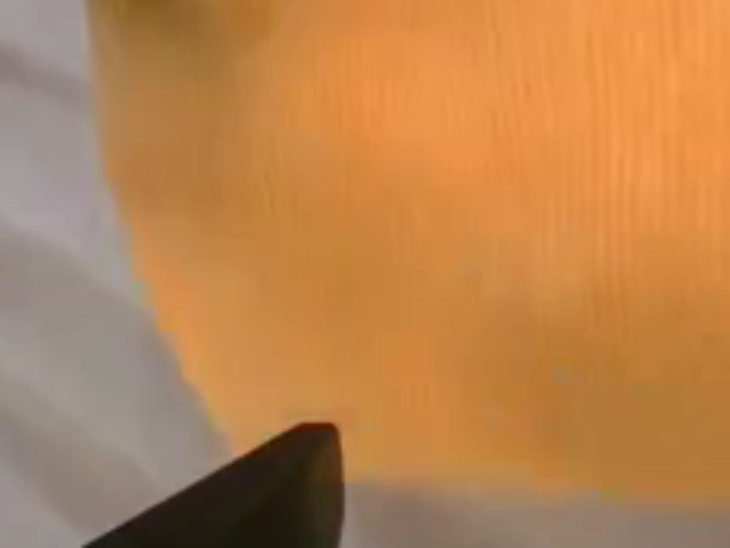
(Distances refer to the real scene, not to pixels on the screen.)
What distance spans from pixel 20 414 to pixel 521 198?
9.05 inches

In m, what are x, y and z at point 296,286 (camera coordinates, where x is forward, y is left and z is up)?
(0.160, 0.010, -0.002)

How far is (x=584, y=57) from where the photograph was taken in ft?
0.372

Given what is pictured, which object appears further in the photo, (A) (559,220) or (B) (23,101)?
(B) (23,101)

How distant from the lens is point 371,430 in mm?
155

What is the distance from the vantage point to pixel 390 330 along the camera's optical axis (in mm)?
146

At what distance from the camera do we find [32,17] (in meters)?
0.263

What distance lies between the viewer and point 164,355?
0.246 m

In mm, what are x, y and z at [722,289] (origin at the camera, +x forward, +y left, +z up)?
(103, -38, -2)

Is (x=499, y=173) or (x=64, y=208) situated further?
(x=64, y=208)

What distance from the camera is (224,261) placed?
17.2cm

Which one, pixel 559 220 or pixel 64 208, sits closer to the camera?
pixel 559 220

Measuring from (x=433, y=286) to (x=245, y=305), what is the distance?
1.73 inches

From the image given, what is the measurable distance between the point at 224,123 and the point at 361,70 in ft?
0.102

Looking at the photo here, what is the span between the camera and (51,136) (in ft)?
0.879

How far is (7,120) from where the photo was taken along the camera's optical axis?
0.933 feet

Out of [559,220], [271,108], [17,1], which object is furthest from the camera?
[17,1]

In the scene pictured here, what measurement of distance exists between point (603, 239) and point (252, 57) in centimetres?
6.5

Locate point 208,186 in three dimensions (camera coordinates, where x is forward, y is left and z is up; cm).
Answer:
(17.0, 2.4, 1.4)

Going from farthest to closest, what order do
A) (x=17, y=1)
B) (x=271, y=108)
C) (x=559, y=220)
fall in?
(x=17, y=1) > (x=271, y=108) > (x=559, y=220)

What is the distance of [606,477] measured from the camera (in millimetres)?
122

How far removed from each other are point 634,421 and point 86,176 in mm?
175

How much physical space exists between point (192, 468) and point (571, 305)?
148mm
